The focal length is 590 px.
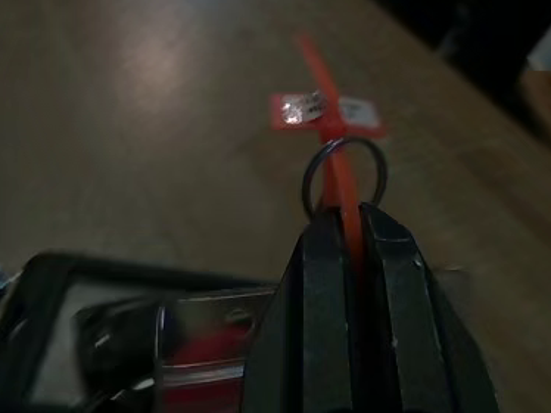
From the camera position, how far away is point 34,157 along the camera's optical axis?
10.65 inches

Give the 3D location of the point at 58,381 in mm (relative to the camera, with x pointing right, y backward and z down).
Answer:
(-68, -194, 55)

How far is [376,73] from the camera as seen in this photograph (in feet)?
1.32

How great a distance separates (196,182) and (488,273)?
0.15 meters

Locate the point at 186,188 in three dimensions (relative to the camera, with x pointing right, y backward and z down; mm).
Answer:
(-41, -278, -9)

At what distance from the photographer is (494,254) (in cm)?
29.7

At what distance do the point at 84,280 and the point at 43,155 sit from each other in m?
0.08

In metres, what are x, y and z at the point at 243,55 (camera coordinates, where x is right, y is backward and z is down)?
(-0.020, -0.377, -0.097)

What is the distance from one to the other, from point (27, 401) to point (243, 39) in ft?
0.90

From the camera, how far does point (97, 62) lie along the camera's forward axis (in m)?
0.33

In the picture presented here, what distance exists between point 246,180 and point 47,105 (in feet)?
0.35

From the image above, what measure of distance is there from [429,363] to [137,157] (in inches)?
9.16

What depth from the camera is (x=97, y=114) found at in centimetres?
30.1

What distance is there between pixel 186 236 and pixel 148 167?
46 millimetres

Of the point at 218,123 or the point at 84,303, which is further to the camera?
the point at 218,123

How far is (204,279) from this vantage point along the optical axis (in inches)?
9.13

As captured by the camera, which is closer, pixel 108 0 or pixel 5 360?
pixel 5 360

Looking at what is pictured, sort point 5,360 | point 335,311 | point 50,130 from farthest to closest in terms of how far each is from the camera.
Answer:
point 50,130 > point 5,360 > point 335,311

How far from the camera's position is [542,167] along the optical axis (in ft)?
1.20

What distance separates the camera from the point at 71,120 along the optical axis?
0.29 m

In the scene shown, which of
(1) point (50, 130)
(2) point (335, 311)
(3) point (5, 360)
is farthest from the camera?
(1) point (50, 130)

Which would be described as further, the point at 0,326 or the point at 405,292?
the point at 0,326

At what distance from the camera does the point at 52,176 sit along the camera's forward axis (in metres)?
0.26
